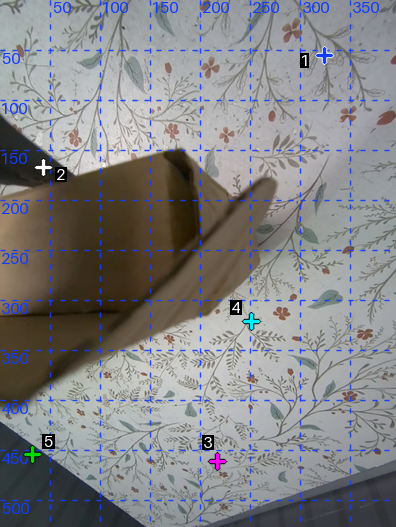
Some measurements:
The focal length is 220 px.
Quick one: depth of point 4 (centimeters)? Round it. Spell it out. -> Twenty-seven centimetres
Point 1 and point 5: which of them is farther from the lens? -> Point 5
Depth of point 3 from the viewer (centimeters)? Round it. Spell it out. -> Thirty-eight centimetres
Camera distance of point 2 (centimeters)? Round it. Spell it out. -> Seven centimetres
